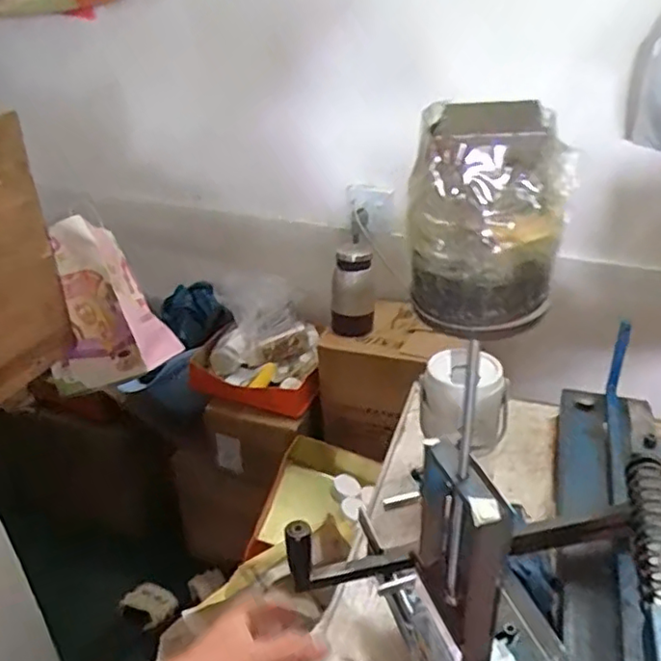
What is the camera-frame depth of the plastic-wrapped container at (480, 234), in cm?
25.2
